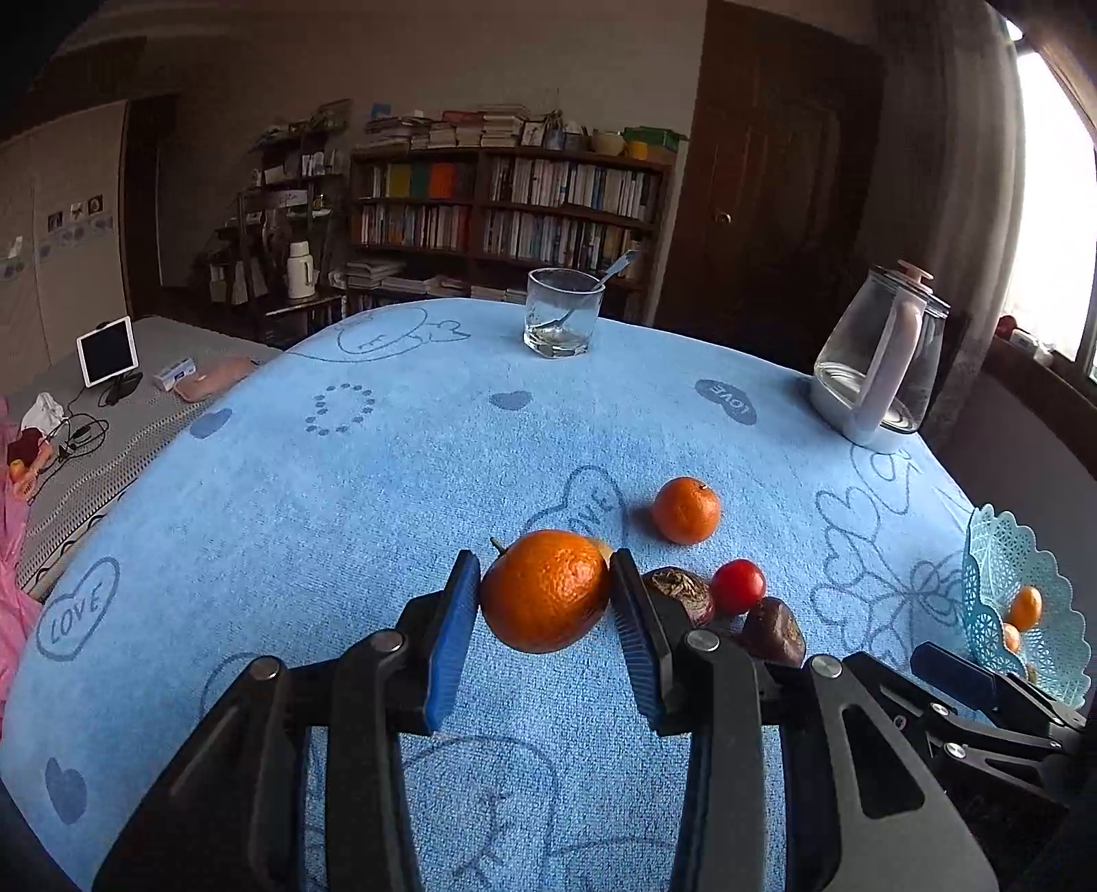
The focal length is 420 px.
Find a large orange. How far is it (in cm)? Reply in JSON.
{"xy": [546, 589], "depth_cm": 10.5}
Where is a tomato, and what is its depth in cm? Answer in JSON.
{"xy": [737, 587], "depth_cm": 18.5}
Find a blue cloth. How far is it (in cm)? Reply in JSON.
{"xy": [321, 497], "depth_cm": 21.3}
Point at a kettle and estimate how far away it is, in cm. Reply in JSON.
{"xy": [299, 267], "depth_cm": 145.8}
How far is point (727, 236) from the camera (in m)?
1.554
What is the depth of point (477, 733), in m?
0.135
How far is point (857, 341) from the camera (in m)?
0.374
